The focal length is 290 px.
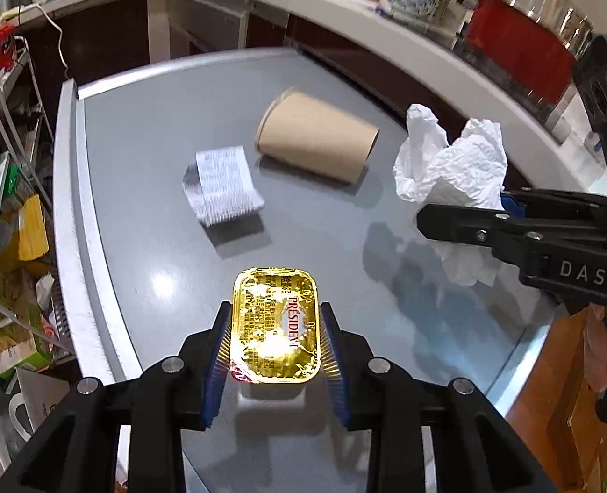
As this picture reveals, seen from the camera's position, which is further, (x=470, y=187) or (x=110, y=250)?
(x=110, y=250)

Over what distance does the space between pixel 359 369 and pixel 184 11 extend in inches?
43.12

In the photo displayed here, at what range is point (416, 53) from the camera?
0.795 ft

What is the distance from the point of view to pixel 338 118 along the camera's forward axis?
0.705 ft

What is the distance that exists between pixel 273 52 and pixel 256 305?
0.441 metres

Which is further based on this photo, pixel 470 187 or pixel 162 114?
pixel 162 114

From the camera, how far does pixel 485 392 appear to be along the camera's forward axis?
0.549 ft

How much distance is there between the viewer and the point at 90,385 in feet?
0.184

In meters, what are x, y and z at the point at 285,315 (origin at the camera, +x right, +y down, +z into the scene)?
(-0.007, 0.027, 0.111)

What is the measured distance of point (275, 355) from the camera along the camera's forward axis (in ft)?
0.338

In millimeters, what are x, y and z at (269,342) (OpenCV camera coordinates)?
(-12, 37, 105)

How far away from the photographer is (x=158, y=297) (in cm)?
15.8

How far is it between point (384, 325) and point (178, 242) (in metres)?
0.150

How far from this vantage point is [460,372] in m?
0.173

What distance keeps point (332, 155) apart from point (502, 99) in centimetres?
18.0

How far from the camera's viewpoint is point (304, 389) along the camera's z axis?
149 millimetres

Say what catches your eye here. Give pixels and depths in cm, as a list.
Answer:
- towel [450, 173]: 12.4 cm
- grey table [146, 201]: 19.3 cm
- gold foil butter tub [276, 325]: 10.8 cm
- printed receipt [224, 182]: 19.8 cm
- tan paper cup [315, 143]: 21.0 cm
